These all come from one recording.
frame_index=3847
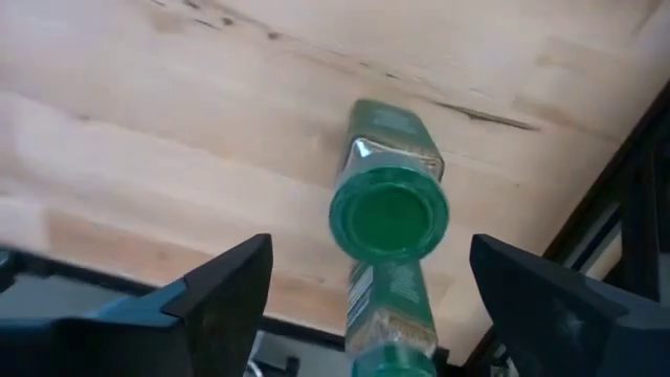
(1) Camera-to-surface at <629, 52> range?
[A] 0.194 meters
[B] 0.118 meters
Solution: [A]
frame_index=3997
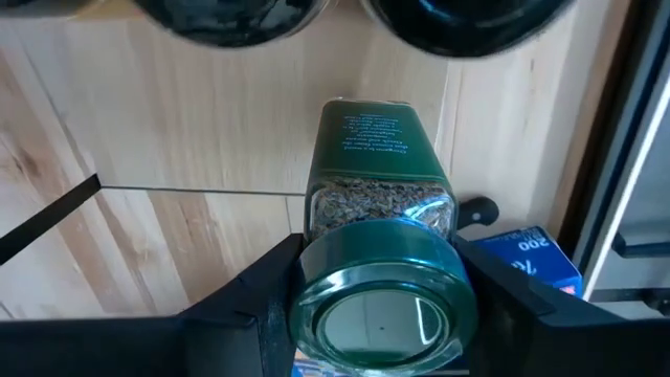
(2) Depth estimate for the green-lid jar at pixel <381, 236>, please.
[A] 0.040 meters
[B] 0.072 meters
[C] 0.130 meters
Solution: [B]
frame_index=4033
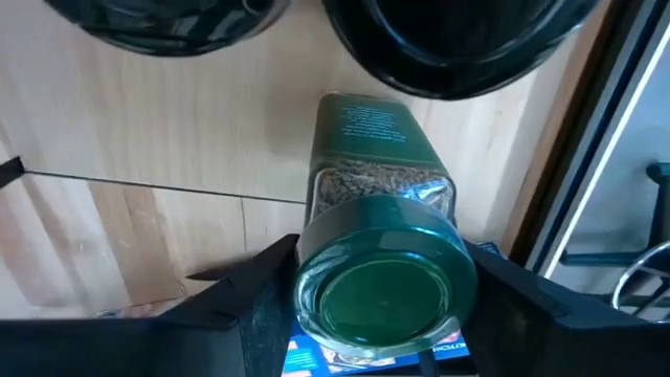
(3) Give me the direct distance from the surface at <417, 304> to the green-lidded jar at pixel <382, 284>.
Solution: 0.010 meters.
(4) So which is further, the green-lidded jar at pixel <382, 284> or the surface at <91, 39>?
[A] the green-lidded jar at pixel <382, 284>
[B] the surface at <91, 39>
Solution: [B]
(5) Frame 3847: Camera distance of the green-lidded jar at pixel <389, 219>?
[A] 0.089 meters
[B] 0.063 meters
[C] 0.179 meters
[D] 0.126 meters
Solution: [D]
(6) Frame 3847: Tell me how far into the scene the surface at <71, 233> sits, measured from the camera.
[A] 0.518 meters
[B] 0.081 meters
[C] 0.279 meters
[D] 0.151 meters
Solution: [C]
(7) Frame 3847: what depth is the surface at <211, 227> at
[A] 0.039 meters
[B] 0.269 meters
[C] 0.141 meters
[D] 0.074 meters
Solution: [B]
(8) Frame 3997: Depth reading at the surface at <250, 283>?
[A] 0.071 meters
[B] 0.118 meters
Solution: [A]
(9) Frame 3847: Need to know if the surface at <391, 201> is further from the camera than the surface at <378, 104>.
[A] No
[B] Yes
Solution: [A]
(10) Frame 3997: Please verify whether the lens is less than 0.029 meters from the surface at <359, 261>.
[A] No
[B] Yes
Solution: [A]
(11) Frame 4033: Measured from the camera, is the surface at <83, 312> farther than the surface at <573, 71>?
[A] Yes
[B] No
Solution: [A]
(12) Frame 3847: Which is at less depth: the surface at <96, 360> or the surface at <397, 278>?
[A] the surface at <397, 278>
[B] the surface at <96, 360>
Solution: [B]
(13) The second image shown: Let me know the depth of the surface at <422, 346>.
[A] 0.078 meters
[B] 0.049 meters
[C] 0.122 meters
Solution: [A]
